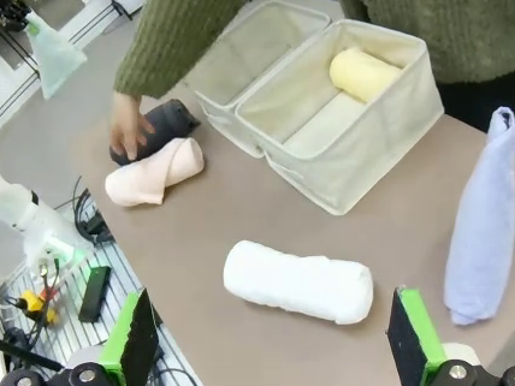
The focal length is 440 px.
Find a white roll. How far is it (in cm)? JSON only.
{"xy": [319, 286], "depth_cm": 55.6}
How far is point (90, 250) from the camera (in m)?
1.12
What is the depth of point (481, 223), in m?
0.47
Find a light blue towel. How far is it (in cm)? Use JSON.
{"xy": [480, 259], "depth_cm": 47.9}
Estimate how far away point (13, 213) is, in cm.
99.3
